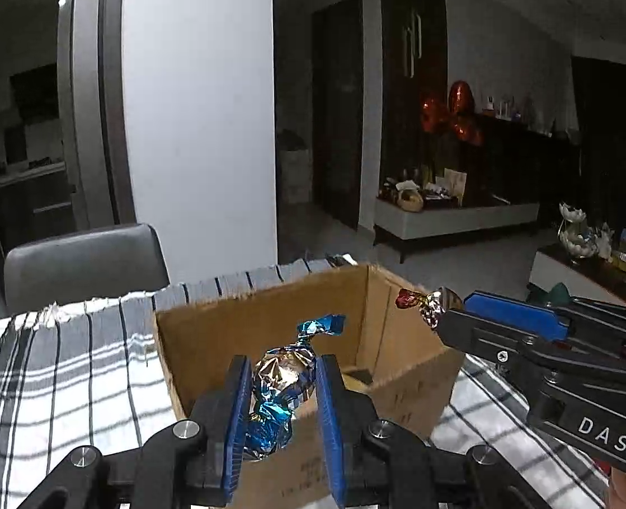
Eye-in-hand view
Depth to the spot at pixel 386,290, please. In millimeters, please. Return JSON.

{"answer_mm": 357}

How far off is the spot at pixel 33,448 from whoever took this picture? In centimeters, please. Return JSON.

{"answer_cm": 25.0}

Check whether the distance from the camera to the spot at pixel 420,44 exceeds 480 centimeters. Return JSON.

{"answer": false}

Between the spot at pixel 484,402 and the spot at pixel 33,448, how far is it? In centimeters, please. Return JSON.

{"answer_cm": 55.3}

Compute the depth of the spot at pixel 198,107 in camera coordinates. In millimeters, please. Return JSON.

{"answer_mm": 1182}

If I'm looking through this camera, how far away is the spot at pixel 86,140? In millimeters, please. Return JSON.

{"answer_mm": 1164}

